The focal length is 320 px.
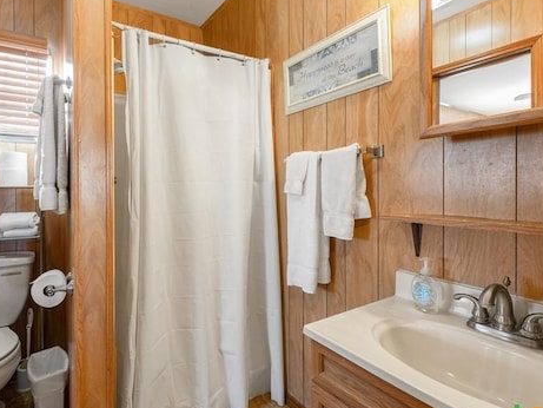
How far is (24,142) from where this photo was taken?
5.62 feet

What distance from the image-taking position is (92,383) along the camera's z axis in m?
1.01

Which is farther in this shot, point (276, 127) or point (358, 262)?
point (276, 127)

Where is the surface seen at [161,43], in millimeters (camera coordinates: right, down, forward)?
(-532, -774, 1444)

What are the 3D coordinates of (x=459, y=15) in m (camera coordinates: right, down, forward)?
(0.58, -0.59, 1.05)

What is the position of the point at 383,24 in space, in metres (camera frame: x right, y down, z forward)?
(0.41, -0.68, 1.24)

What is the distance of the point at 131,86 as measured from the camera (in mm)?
1323

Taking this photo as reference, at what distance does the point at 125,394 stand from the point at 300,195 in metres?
1.16

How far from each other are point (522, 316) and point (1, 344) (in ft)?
6.69

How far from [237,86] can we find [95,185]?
974 mm

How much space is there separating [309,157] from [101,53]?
3.01ft

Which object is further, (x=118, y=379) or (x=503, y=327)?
(x=118, y=379)

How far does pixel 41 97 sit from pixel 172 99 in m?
0.55

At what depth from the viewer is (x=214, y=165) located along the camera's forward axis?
63.3 inches

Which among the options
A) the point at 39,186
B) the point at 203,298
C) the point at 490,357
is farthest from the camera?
the point at 203,298

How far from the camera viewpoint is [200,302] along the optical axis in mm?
1561

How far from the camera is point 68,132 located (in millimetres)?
1196

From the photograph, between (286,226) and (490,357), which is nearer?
(490,357)

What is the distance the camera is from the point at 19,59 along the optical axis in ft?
5.94

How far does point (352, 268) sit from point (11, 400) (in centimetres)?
203

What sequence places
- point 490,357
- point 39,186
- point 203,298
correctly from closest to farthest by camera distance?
point 490,357, point 39,186, point 203,298

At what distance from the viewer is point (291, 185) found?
152cm

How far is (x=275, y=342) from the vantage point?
176 centimetres
